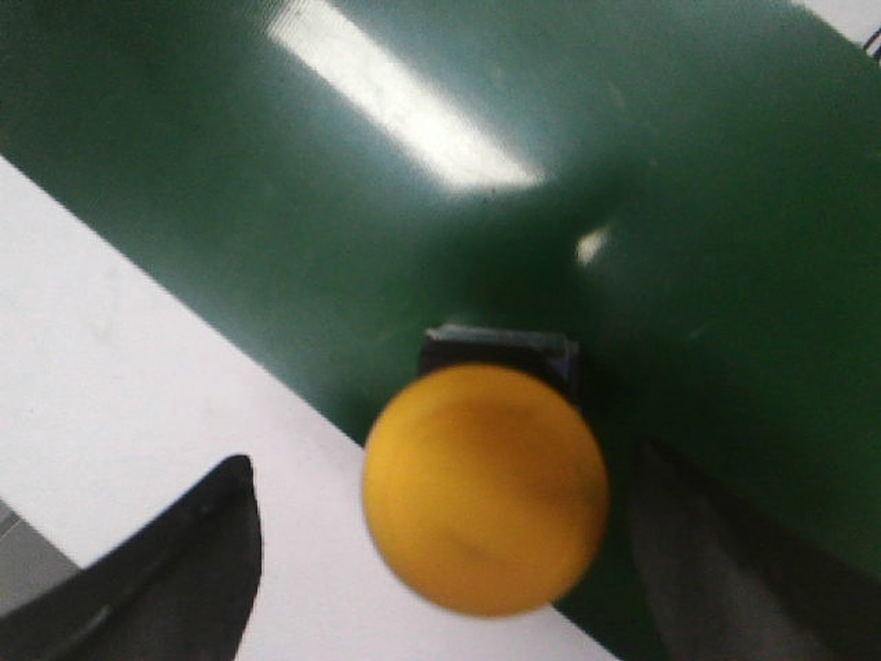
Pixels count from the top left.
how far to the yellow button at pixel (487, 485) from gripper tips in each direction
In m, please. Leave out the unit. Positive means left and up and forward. (-0.005, 0.011, -0.011)
